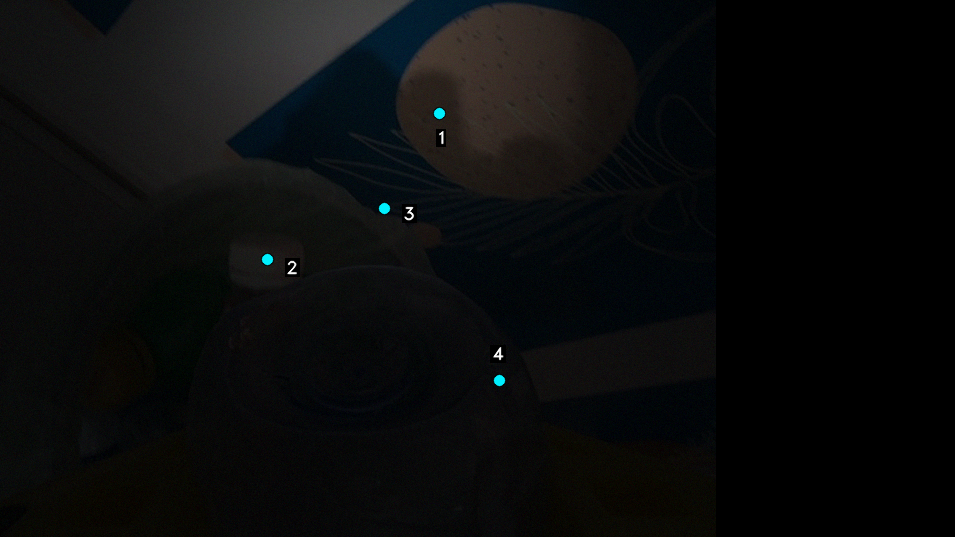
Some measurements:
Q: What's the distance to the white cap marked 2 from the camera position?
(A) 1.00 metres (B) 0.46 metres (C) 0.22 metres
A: (C) 0.22 metres
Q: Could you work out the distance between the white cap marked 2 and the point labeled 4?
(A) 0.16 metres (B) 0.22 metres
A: (A) 0.16 metres
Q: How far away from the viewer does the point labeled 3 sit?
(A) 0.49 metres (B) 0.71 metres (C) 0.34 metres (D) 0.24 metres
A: (A) 0.49 metres
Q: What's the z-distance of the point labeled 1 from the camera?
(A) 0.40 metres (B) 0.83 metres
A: (A) 0.40 metres
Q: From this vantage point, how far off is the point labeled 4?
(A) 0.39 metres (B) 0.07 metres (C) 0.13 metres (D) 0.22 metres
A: (B) 0.07 metres
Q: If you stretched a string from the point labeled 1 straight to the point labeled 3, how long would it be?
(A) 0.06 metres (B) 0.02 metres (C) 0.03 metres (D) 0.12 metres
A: (D) 0.12 metres
